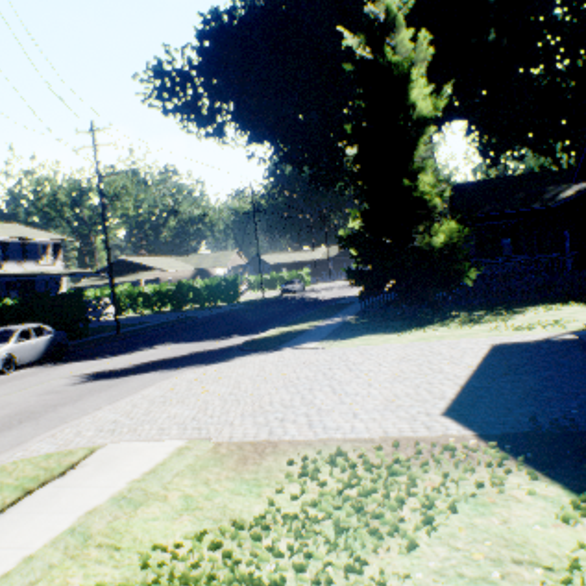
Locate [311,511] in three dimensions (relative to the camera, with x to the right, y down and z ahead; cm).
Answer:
(19, 236, 630)

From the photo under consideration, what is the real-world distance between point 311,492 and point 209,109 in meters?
47.2

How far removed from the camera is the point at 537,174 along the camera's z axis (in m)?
34.2

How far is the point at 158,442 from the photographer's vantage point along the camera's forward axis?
9.34 meters

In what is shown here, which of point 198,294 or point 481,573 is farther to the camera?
point 198,294

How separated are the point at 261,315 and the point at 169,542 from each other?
32.6m

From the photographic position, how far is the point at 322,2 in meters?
40.5

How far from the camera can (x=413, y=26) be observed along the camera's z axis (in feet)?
135

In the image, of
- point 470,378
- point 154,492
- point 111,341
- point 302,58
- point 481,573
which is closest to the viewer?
point 481,573

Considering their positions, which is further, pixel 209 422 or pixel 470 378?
pixel 470 378

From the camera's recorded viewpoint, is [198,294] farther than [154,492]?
Yes

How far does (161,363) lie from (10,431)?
814 cm

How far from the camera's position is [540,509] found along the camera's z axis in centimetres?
586

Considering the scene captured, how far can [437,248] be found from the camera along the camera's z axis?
78.5 ft

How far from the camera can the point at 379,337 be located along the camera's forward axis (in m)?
20.7

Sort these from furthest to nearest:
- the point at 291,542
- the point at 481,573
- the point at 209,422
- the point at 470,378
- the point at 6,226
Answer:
the point at 6,226
the point at 470,378
the point at 209,422
the point at 291,542
the point at 481,573

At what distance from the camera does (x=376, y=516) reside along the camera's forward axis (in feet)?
19.5

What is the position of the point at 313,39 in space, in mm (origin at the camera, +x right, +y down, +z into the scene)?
(1490, -19402, 46361)

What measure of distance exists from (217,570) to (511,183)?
105 ft

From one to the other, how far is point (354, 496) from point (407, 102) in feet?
68.0

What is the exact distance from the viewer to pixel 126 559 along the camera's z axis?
5.57 m

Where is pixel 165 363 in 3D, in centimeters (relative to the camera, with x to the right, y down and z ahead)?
(-426, 236, 1943)

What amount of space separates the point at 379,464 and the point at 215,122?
48.2m
